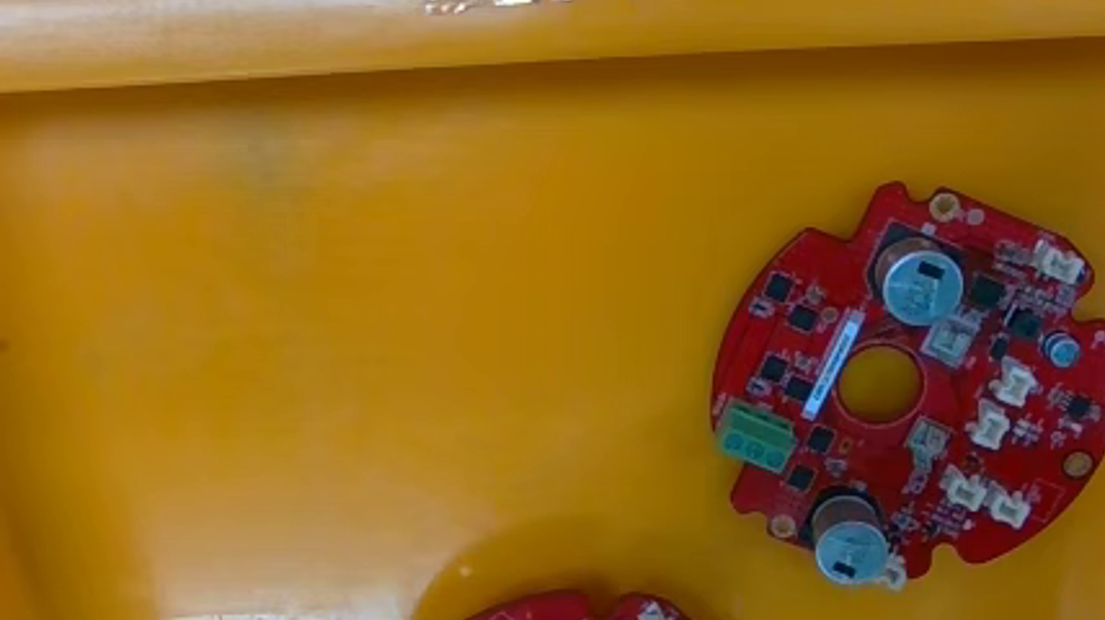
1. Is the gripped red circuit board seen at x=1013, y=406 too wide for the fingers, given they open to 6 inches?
Nope
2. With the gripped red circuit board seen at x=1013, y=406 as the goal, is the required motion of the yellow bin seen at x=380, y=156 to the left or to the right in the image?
right
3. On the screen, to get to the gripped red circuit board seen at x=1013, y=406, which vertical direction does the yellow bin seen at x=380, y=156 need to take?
down
